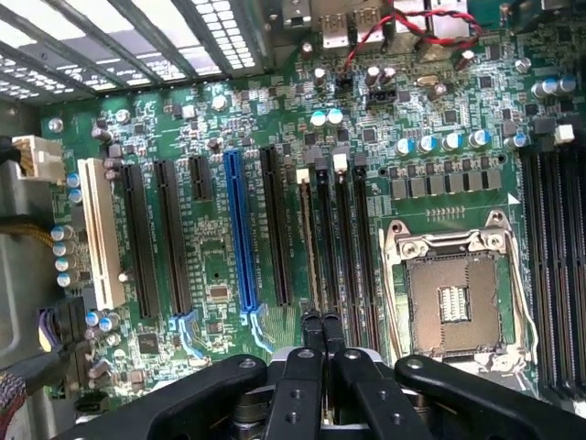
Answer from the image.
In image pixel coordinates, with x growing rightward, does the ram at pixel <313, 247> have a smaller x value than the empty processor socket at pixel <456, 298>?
Yes
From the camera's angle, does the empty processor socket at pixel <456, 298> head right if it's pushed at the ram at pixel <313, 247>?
No
